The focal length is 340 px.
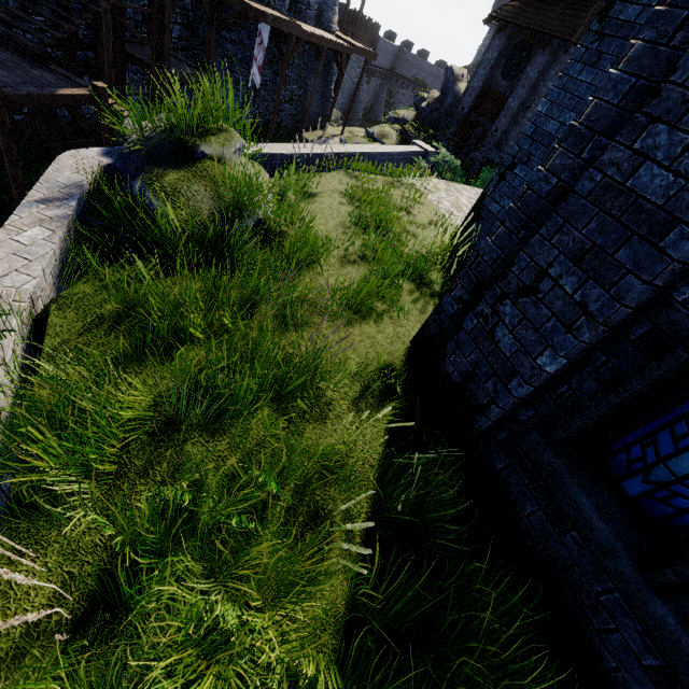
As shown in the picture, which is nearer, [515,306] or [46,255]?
[515,306]

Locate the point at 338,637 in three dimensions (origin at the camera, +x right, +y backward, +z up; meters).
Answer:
(-0.04, -2.26, -1.92)

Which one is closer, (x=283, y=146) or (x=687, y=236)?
(x=687, y=236)

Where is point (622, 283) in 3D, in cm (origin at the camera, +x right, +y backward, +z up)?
(195, -241, 43)

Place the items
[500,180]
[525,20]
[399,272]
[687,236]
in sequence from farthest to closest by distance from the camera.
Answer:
1. [525,20]
2. [500,180]
3. [399,272]
4. [687,236]

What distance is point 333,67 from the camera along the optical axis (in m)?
26.1

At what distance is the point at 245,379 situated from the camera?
2893 millimetres

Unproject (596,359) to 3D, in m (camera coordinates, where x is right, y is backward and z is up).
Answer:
(2.01, -2.74, -0.12)

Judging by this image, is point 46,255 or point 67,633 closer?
point 67,633

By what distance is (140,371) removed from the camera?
10.0 ft

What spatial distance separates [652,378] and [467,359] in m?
1.49

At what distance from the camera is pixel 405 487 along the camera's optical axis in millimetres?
2939

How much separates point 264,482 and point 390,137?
2526cm

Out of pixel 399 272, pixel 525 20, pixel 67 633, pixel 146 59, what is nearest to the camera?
pixel 67 633

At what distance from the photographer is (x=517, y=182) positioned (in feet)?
20.9

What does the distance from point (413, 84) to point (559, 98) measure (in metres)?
54.7

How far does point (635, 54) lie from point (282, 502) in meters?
4.27

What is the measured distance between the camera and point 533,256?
2975mm

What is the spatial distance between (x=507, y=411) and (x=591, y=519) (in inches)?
39.5

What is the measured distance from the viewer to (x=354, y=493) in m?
2.99

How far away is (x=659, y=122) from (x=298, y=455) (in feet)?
11.2

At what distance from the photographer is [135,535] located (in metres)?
2.17

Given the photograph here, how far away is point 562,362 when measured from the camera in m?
2.79
